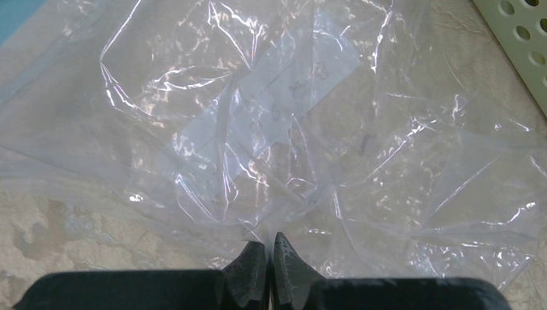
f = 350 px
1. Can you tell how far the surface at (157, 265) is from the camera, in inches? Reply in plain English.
I'd estimate 8 inches.
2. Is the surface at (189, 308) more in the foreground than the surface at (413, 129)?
yes
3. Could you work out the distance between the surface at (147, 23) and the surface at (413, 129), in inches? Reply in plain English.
I'd say 6 inches.
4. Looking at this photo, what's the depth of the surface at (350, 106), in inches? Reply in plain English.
8 inches or so.
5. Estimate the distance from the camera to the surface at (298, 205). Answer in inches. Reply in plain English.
Close to 8 inches.
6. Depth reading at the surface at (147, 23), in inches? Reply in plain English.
About 7 inches.
